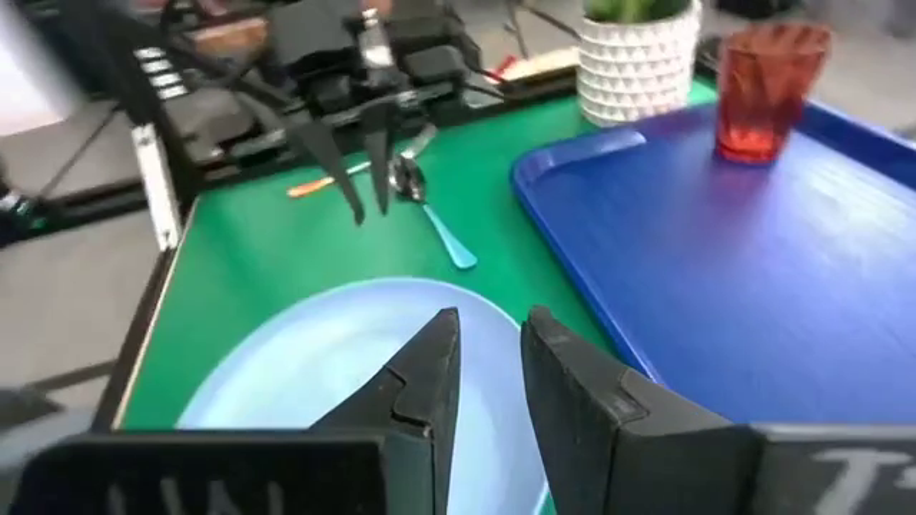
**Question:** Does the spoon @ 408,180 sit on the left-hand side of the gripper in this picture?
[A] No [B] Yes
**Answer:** [B]

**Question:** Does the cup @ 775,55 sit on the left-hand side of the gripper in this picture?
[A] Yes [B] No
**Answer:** [B]

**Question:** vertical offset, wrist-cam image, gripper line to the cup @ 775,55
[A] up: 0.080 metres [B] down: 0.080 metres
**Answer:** [A]

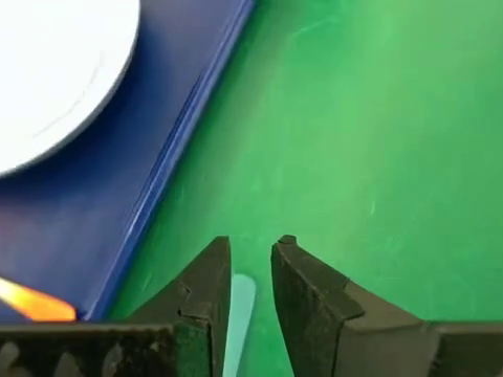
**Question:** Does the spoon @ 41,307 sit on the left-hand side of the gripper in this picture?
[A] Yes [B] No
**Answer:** [A]

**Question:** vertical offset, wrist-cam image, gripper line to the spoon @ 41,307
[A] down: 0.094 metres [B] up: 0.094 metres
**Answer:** [A]

